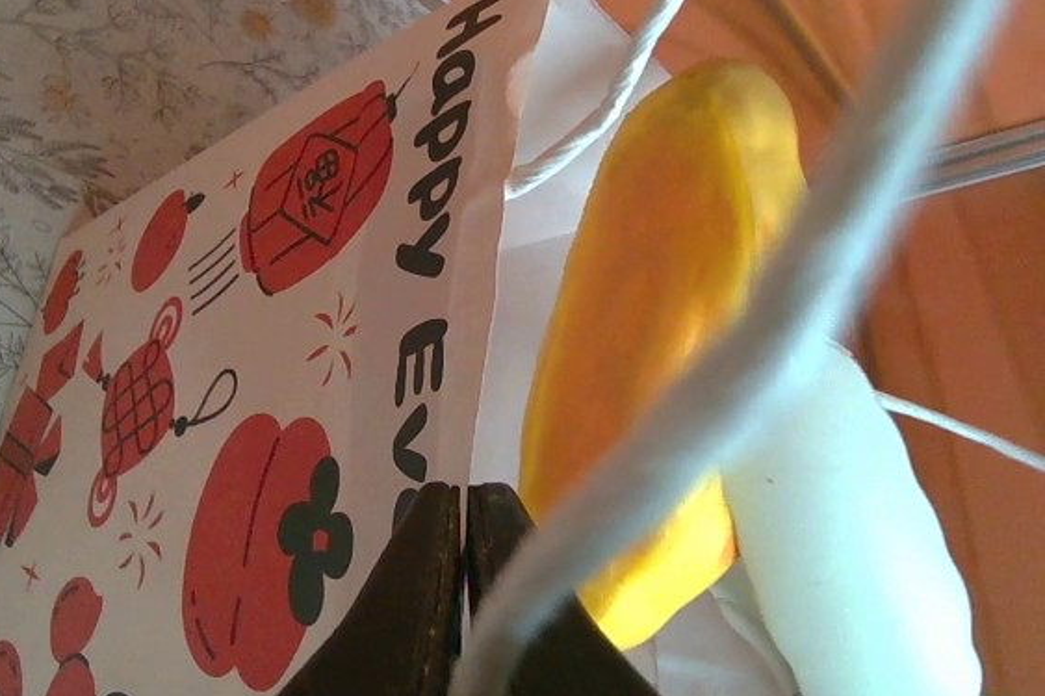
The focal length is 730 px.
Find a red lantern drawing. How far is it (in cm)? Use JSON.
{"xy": [271, 537], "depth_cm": 14.2}
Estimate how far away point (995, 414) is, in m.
0.685
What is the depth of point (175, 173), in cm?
24.2
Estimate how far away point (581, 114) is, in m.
0.152
